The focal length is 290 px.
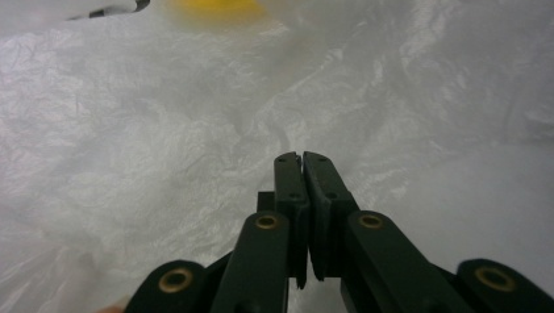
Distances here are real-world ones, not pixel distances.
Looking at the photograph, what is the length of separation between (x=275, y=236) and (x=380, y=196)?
0.073 m

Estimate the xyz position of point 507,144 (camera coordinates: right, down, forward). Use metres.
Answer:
(0.104, -0.006, 0.127)

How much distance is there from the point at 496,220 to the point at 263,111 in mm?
112

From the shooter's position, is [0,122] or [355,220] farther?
[0,122]

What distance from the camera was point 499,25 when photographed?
158mm

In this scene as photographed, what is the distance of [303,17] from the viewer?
0.568ft

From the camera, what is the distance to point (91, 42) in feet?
0.611

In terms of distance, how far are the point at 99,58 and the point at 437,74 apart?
0.650ft

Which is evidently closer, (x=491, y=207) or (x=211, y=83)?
(x=491, y=207)

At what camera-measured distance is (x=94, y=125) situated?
155mm

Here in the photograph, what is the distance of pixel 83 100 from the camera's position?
0.537ft

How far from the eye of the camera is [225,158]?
138mm

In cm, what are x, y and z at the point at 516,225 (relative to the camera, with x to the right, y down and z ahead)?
(9.5, 2.7, 11.2)

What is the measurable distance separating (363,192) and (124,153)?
0.118m

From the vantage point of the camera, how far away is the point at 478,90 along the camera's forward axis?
141 mm

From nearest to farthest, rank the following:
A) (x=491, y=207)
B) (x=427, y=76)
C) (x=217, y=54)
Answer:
(x=491, y=207) < (x=427, y=76) < (x=217, y=54)

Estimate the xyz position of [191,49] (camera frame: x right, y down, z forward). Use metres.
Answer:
(-0.052, -0.065, 0.173)

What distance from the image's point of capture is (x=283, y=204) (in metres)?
0.076

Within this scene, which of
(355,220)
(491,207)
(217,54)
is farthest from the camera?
(217,54)

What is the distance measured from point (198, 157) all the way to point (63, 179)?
69mm

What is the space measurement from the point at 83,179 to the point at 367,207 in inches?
5.36

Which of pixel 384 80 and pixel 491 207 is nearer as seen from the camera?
pixel 491 207

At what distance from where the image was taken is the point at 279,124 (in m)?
0.143
